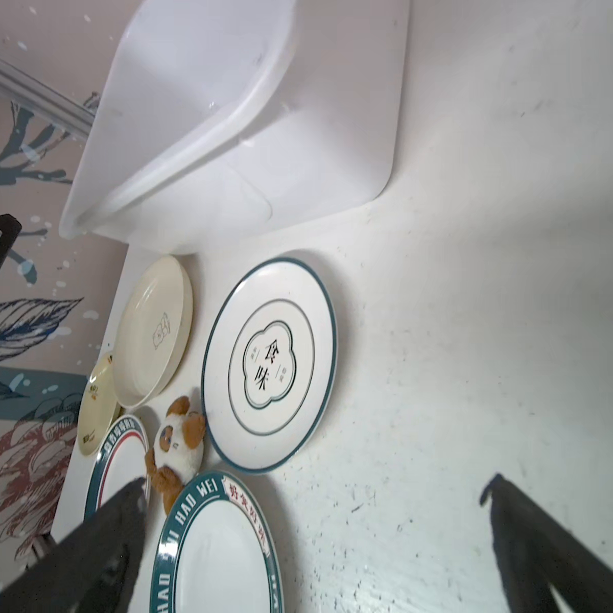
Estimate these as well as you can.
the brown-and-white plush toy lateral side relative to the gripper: left
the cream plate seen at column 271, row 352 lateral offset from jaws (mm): left by 42
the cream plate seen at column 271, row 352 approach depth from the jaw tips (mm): 209
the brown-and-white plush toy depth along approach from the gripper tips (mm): 182
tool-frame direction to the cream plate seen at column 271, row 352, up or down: down
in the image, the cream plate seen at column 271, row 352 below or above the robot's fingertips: above
